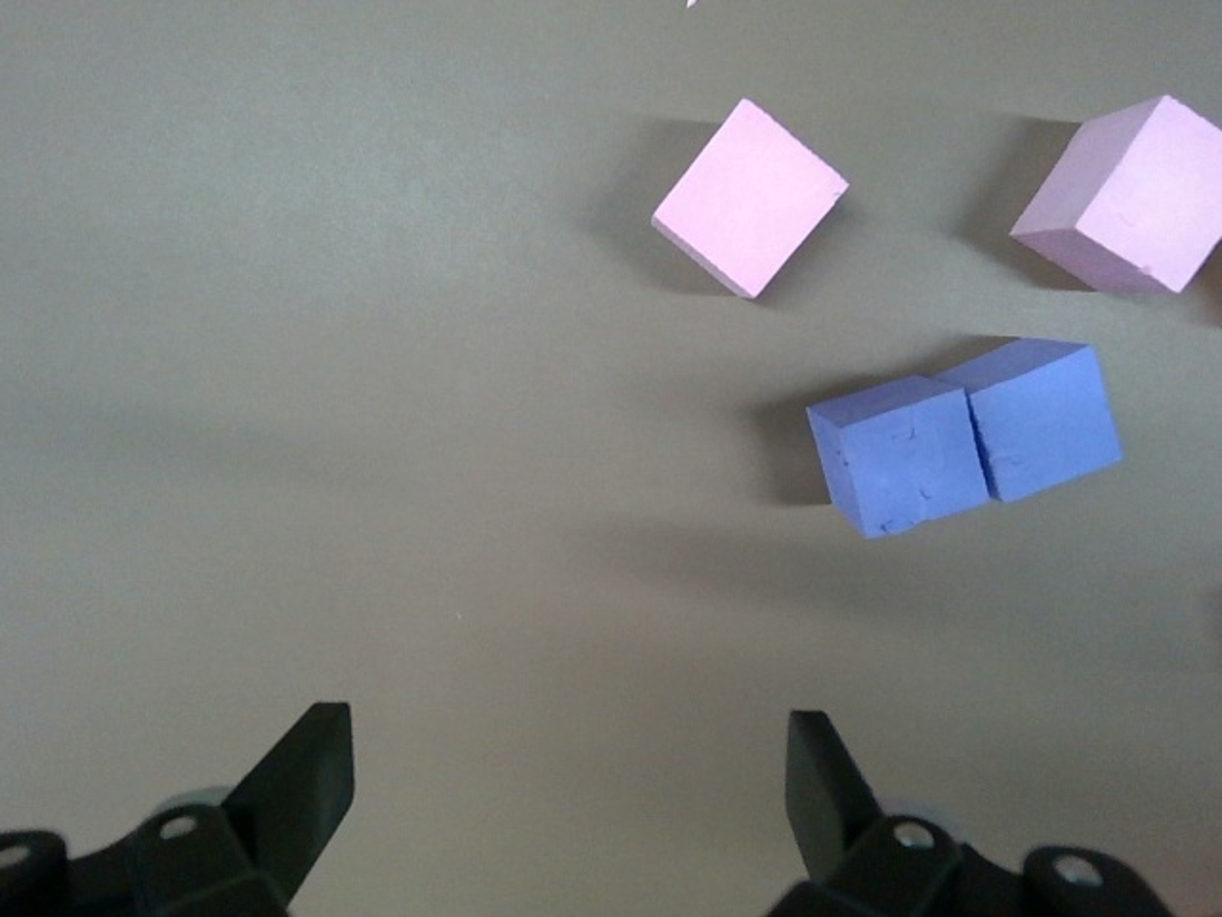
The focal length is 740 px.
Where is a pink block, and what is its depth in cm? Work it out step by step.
Pixel: (753, 195)
Edges: (698, 260), (796, 141)
Apparent size = sqrt((796 - 698)^2 + (260 - 141)^2) = 154 px
Physical size: about 6.5 cm
Depth = focal length * physical size / apparent size = 740 * 6.5 / 154 = 31.2 cm
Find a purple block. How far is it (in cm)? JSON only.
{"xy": [898, 444], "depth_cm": 35.1}
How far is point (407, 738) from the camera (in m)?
0.459
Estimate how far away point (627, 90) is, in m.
0.371
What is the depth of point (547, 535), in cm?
42.7
